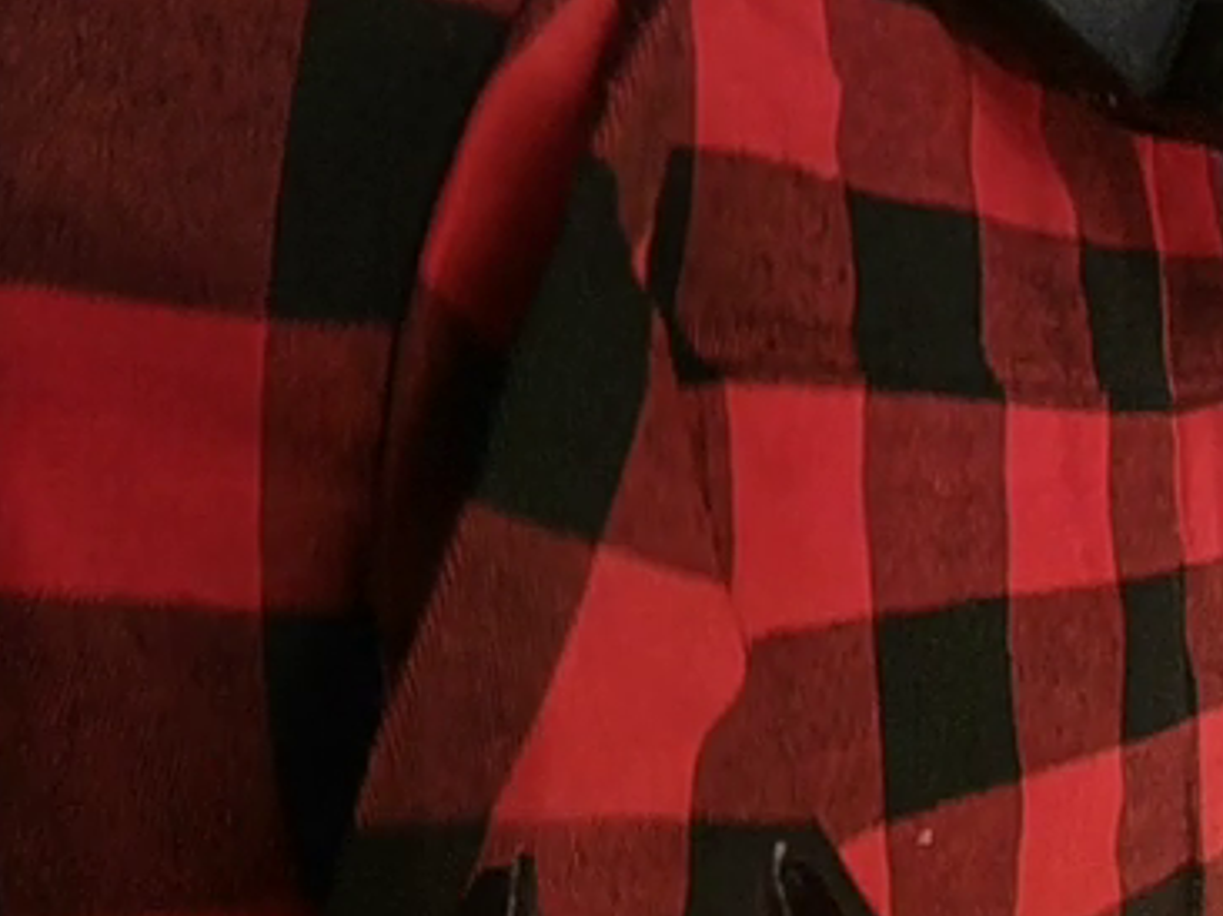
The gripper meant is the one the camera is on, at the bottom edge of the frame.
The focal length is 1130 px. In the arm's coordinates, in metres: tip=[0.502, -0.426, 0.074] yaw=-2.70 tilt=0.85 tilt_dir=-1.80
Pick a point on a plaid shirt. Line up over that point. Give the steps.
Plaid shirt: at (526, 356)
Going straight down, the gripper lands at: (456, 827)
Offset right in the image ≈ 0.009 m
Offset up in the image ≈ 0.058 m
Image right, in the arm's axes = (cos(yaw), sin(yaw)) = (cos(-2.70), sin(-2.70)) = (-0.904, -0.427)
Image up, in the arm's axes = (-sin(yaw), cos(yaw)) = (0.427, -0.904)
Move = offset right * image right + offset up * image up = 0.009 * (-0.904, -0.427) + 0.058 * (0.427, -0.904) = (0.017, -0.056) m
Goal = tip + move = (0.502, -0.426) + (0.017, -0.056) = (0.519, -0.482) m
Distance to move = sqrt(0.017^2 + (-0.056)^2) = 0.059 m
Lined up before moving (within 0.02 m)? 0.059 >= 0.02, so no
